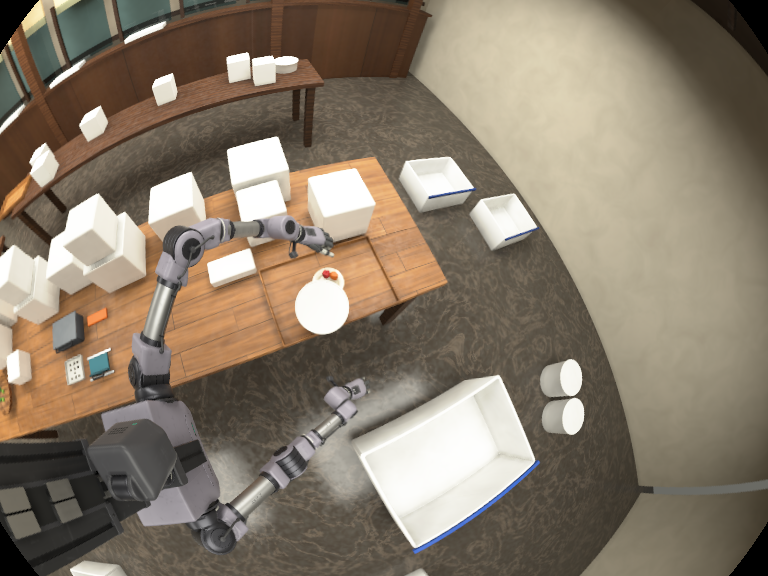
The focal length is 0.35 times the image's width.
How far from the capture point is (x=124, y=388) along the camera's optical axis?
84.0 centimetres

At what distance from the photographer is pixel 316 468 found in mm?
1649

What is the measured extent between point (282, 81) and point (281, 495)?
3.524 m

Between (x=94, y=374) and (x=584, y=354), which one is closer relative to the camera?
(x=94, y=374)

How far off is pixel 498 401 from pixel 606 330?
7.267ft

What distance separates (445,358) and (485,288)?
0.848m

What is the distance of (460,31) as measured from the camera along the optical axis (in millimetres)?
2743

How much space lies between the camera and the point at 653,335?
200.6cm

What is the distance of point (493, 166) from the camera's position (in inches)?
134.59

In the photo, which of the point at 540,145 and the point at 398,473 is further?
the point at 540,145

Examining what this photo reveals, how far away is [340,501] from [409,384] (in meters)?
1.101

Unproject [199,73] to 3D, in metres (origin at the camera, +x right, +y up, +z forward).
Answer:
(-2.570, 2.988, 2.293)

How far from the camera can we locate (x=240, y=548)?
1199 mm

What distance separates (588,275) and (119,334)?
4.388m

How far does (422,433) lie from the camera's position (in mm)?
1901

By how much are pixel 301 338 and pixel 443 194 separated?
2.003 metres

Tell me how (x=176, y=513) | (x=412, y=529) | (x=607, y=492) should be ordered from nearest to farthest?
(x=176, y=513)
(x=412, y=529)
(x=607, y=492)

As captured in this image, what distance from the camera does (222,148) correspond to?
2492 mm

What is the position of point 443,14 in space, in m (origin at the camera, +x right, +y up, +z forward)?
(0.984, 4.522, 2.762)

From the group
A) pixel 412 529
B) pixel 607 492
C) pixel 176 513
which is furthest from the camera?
pixel 607 492

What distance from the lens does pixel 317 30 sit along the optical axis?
2.549 m

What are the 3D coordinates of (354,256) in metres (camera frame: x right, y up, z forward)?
(-0.152, 0.163, 1.389)

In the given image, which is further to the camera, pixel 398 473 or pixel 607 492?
pixel 607 492
